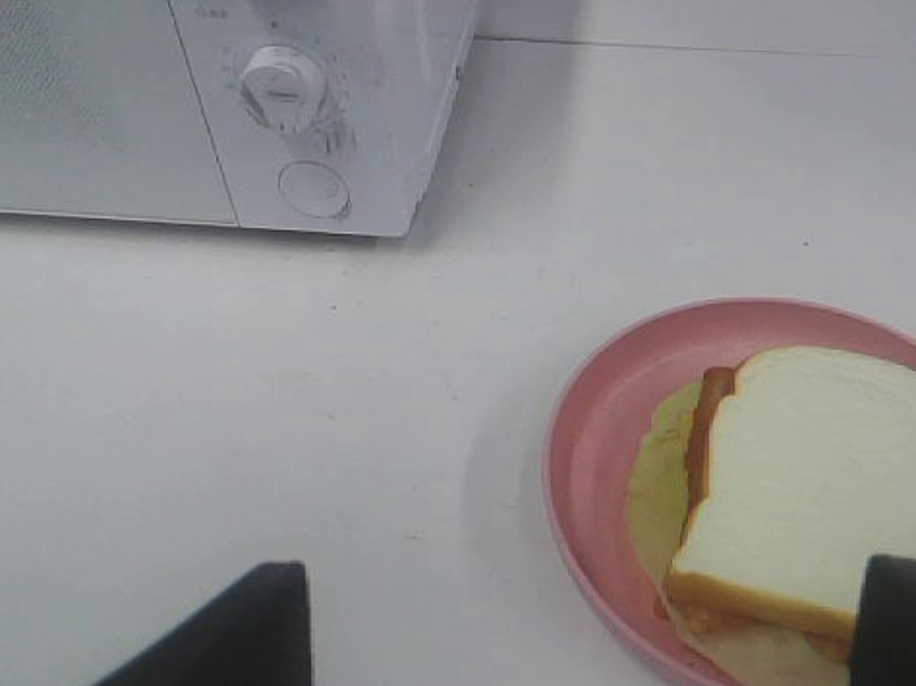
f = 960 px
Right now, the soft white-bread sandwich at (814, 491) is 28 centimetres from the gripper tips.
